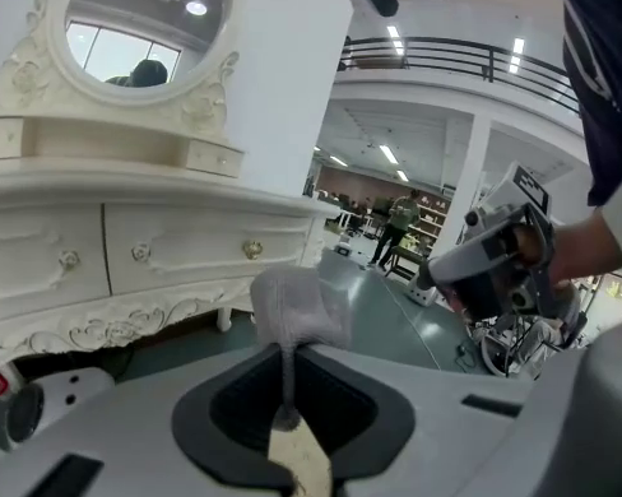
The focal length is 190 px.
**Question:** Compared to the point at (175,365), how much farther from the lens is the point at (353,182)? Round it.
**Answer:** 5.29 m, approximately.

**Question:** Compared to the point at (467,244), how much farther from the lens is the point at (346,269)? Round it.
**Answer:** 2.28 m, approximately.

**Question:** Compared to the point at (249,235), how much farther from the lens is the point at (181,345)? Round it.
**Answer:** 0.39 m, approximately.

**Question:** what depth is the point at (255,110) at
Round it.
**Answer:** Estimated at 0.61 m.

